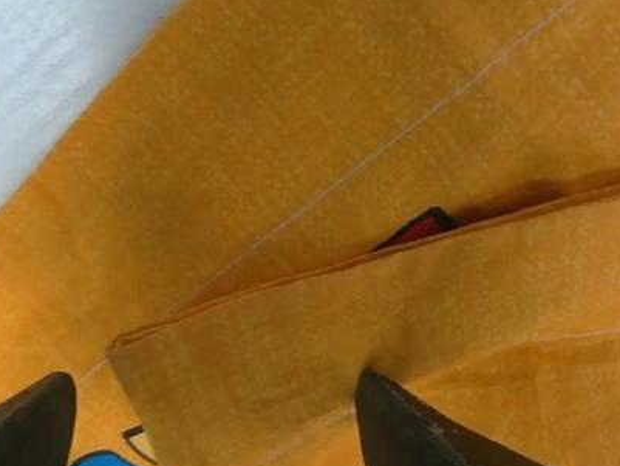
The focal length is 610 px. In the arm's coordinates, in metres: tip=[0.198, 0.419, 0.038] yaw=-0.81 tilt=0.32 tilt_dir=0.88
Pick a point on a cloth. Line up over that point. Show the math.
Cloth: at (515, 75)
Where the gripper would land: (213, 378)
Error right in the picture: about 0.058 m
Error up in the picture: about 0.071 m
Picture right, in the arm's axes = (cos(yaw), sin(yaw)) = (cos(-0.81), sin(-0.81)) = (0.689, -0.724)
Picture up, in the arm's axes = (-sin(yaw), cos(yaw)) = (0.724, 0.689)
Move = error right * picture right + error up * picture up = 0.058 * (0.689, -0.724) + 0.071 * (0.724, 0.689) = (0.091, 0.007) m
New position = tip + move = (0.198, 0.419) + (0.091, 0.007) = (0.289, 0.426) m
Distance to move = sqrt(0.091^2 + 0.007^2) = 0.091 m
Lined up before moving (within 0.02 m)? 0.091 >= 0.02, so no
